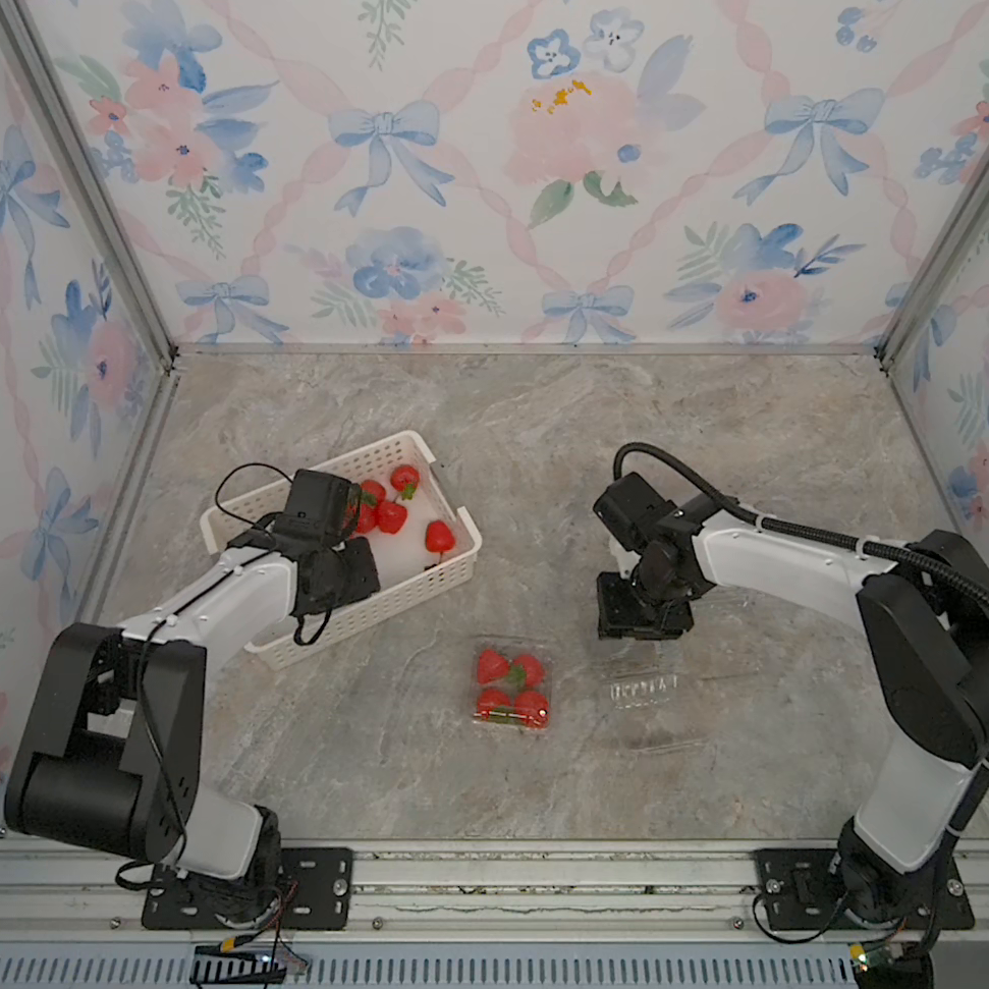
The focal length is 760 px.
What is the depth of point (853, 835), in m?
0.66
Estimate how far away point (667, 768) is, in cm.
83.7
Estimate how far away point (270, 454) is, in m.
1.10
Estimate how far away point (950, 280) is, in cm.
112.0
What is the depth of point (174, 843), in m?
0.47
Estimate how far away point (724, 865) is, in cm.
78.2
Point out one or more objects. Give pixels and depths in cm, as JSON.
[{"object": "clear plastic clamshell container", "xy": [513, 688], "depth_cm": 87.1}, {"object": "strawberry front with stem down", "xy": [495, 704], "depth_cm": 84.3}, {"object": "strawberry", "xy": [532, 708], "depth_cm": 83.8}, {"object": "aluminium mounting rail", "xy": [402, 890], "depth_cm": 77.2}]
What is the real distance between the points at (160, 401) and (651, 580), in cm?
83.3
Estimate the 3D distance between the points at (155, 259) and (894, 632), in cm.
106.2
